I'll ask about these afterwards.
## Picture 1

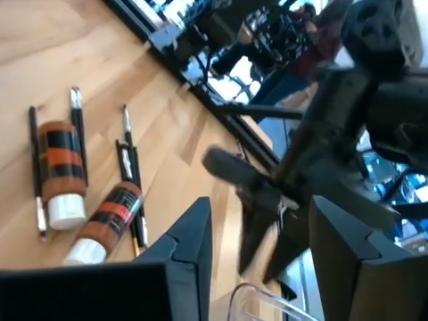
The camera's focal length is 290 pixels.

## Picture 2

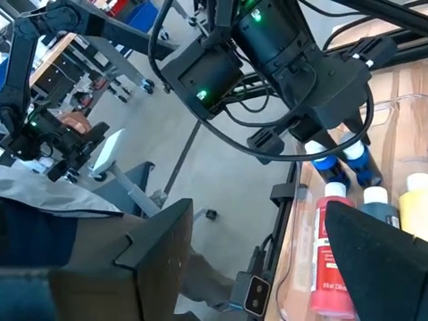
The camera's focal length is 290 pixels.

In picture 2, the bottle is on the right.
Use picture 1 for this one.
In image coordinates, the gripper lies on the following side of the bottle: right.
